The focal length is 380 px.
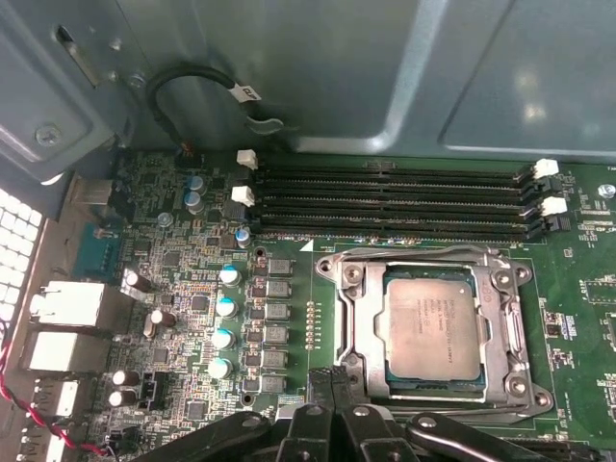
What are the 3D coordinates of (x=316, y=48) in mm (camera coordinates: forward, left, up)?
(147, -4, 72)

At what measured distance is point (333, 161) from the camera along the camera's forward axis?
205 mm

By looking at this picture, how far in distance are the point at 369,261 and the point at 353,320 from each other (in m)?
0.029

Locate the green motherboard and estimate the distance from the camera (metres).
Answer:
[587,376], 0.166 metres

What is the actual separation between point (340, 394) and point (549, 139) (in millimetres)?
162

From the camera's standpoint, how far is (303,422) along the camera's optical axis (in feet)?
0.335

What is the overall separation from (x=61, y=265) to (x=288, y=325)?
10.2cm

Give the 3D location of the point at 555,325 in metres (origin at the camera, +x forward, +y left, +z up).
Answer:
(0.173, -0.114, -0.042)

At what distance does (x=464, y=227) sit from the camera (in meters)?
0.188

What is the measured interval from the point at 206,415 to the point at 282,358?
40 millimetres

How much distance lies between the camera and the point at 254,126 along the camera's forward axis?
18.9 cm

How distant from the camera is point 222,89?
16.6 centimetres

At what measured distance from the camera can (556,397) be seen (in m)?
0.163

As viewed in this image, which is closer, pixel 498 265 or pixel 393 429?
pixel 393 429

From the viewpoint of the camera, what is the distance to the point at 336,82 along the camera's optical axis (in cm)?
16.4

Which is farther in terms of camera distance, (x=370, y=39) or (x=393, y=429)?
(x=370, y=39)

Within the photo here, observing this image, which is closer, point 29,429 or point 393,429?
point 393,429

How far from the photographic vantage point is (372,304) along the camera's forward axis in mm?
171
